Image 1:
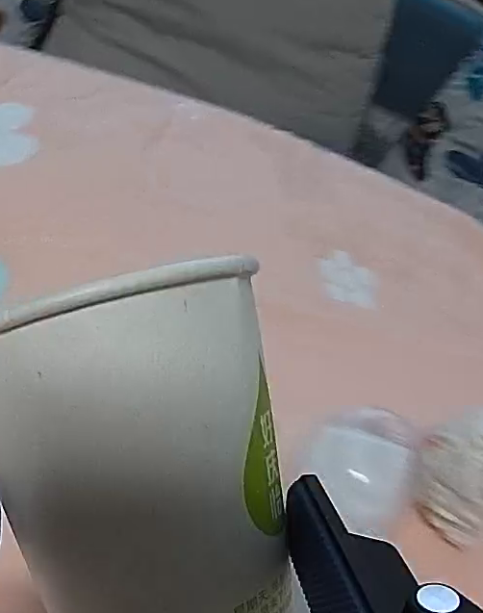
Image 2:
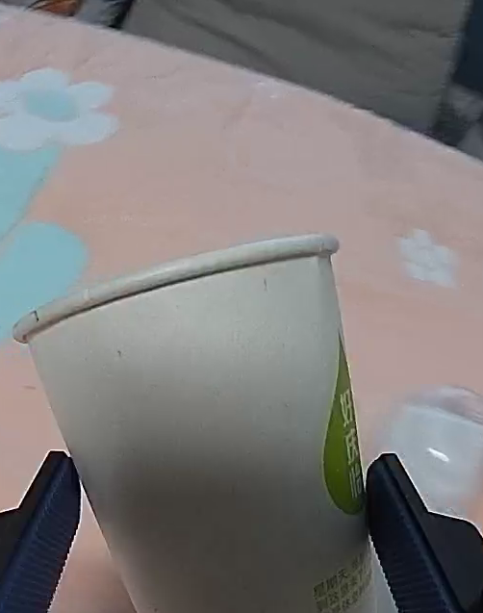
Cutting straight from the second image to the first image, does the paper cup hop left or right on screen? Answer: left
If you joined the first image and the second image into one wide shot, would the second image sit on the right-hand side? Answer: no
